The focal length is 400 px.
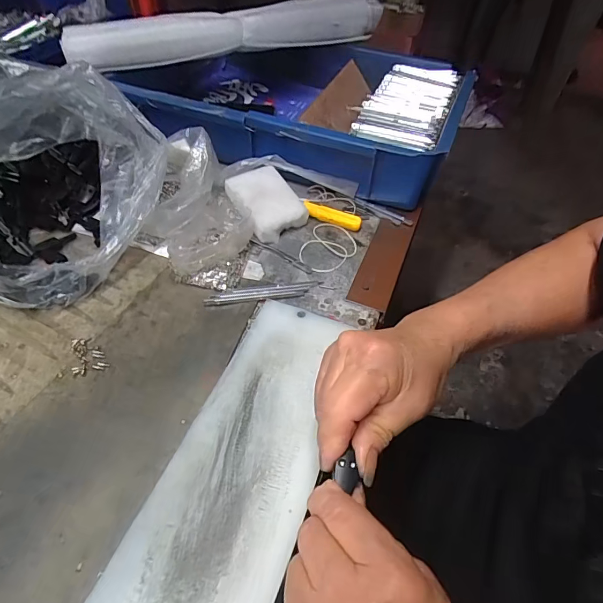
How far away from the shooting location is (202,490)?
252 mm

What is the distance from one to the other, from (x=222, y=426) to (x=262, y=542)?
0.078 m

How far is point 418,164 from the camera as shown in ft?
1.433

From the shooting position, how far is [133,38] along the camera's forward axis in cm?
47.1

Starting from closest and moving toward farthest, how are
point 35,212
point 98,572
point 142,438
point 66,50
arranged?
point 98,572, point 142,438, point 35,212, point 66,50

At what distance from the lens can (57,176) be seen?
42.9 cm

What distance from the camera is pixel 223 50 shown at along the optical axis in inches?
20.24

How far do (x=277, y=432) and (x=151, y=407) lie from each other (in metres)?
0.097

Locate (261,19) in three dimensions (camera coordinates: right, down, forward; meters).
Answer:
(-0.051, -0.361, 0.519)

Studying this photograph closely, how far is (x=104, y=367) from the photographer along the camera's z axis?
31.6 centimetres

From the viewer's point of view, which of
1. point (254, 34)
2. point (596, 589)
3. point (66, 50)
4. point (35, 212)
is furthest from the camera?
point (254, 34)

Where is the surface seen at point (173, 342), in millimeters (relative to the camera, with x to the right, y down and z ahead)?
(-107, 34, 335)

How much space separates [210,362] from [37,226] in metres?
0.246

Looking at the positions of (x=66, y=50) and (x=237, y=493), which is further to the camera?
(x=66, y=50)

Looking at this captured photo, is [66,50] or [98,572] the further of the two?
[66,50]

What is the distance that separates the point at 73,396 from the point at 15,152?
263 millimetres

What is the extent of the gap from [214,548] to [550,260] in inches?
11.91

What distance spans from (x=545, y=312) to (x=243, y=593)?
266 millimetres

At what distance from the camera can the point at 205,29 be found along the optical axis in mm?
491

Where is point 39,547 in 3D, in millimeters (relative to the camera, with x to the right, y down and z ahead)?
(-153, 145, 235)

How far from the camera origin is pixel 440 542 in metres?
0.269

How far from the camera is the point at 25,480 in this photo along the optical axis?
0.258 m

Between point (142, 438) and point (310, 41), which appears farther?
point (310, 41)
